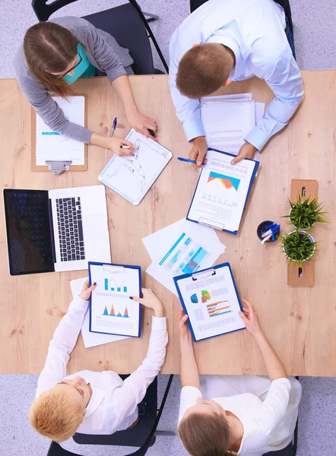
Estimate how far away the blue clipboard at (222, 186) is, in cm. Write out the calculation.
Edge pixels: (232, 155), (209, 227)
True span ≈ 26.4 cm
Apparent span = sqrt((232 - 209)^2 + (227 - 155)^2) = 76 px
Focal length ≈ 360 px
Depth = focal length * true span / apparent span = 360 * 26.4 / 76 = 125.1 cm
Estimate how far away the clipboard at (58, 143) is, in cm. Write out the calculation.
Edge pixels: (69, 96), (69, 171)
True span ≈ 28.2 cm
Apparent span = 171 - 96 = 75 px
Depth = focal length * true span / apparent span = 360 * 28.2 / 75 = 135.4 cm
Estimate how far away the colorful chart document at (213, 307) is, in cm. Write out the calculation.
Edge pixels: (201, 270), (220, 335)
True span ≈ 24.3 cm
Apparent span = sqrt((220 - 201)^2 + (335 - 270)^2) = 68 px
Depth = focal length * true span / apparent span = 360 * 24.3 / 68 = 128.6 cm
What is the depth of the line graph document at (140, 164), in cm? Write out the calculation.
Edge pixels: (153, 140), (116, 193)
True span ≈ 24.0 cm
Apparent span = sqrt((153 - 116)^2 + (193 - 140)^2) = 65 px
Depth = focal length * true span / apparent span = 360 * 24.0 / 65 = 132.9 cm
